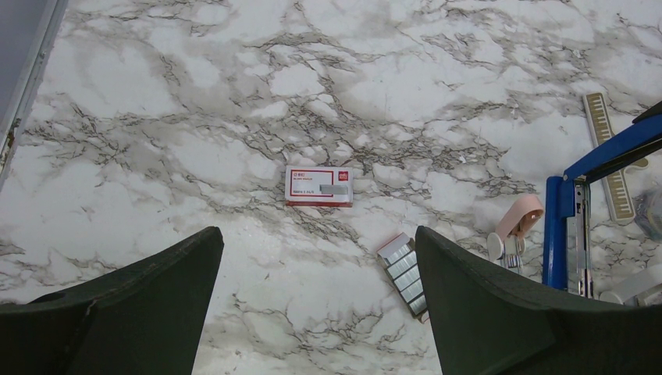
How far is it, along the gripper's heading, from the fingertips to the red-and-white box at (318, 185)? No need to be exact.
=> around 14 centimetres
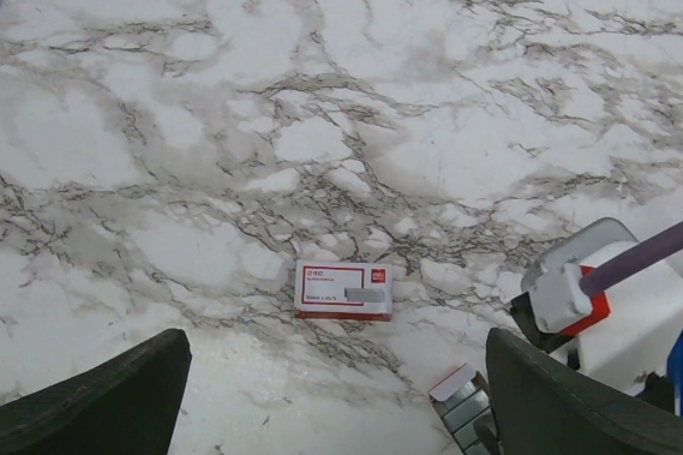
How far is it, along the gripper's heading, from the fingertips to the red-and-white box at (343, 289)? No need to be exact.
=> around 14 centimetres
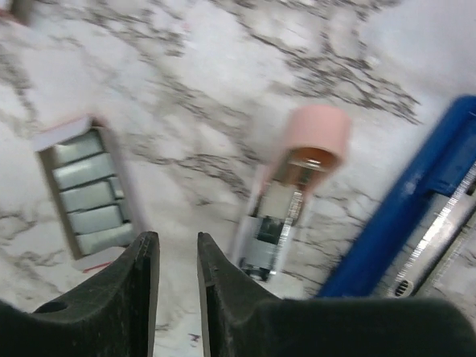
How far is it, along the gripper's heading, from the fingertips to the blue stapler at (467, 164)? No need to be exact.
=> around 2 centimetres
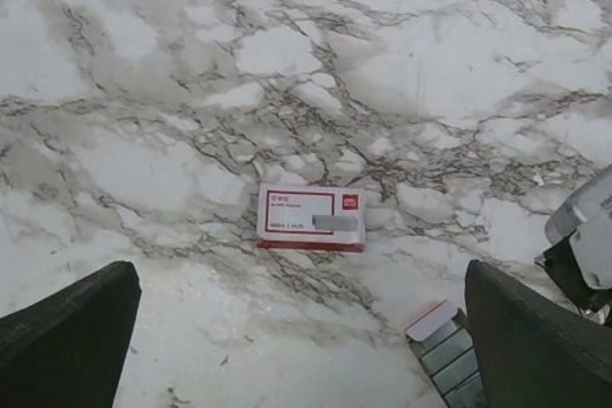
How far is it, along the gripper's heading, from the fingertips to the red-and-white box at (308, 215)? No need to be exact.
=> around 14 centimetres
